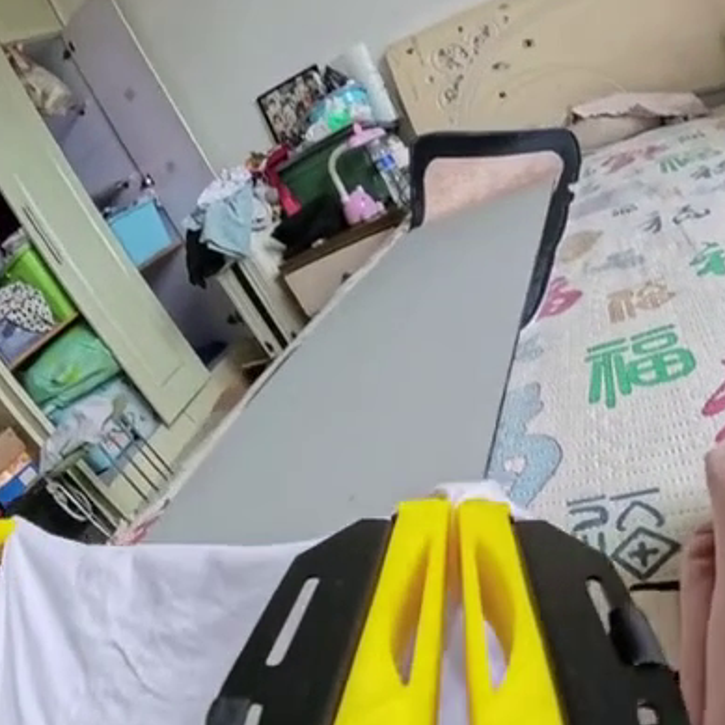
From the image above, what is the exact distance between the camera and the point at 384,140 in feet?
7.194

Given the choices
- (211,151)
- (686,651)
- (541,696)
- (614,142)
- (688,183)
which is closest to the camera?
(541,696)

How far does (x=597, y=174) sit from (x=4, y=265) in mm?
2648

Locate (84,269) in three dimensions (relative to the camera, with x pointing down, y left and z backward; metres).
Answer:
(-0.547, 1.446, -2.631)

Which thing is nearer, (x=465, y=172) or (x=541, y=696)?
(x=541, y=696)

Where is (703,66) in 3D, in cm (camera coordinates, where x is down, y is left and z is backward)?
(-126.1, -122.8, -166.9)

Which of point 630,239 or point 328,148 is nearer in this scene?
point 630,239

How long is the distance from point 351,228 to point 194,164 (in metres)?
1.348

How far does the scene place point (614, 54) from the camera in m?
1.839

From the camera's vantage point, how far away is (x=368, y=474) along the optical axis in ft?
1.650

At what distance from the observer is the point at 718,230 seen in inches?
24.58

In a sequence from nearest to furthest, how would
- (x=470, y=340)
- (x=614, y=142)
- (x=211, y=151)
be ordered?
1. (x=470, y=340)
2. (x=614, y=142)
3. (x=211, y=151)

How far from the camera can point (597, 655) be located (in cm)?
6.5

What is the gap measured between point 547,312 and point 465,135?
1258 millimetres

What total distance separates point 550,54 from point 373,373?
1.943 meters

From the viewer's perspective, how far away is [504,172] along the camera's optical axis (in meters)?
1.647

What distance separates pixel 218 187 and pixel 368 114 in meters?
0.741

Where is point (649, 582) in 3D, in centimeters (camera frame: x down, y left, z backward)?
(12.2, -16.8, -25.6)

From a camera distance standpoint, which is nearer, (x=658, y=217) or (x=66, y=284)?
(x=658, y=217)

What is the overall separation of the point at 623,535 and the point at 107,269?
2.961 meters

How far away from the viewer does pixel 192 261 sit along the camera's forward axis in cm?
248.1

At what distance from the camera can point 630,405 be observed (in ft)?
1.340

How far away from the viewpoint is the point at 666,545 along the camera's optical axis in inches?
10.64
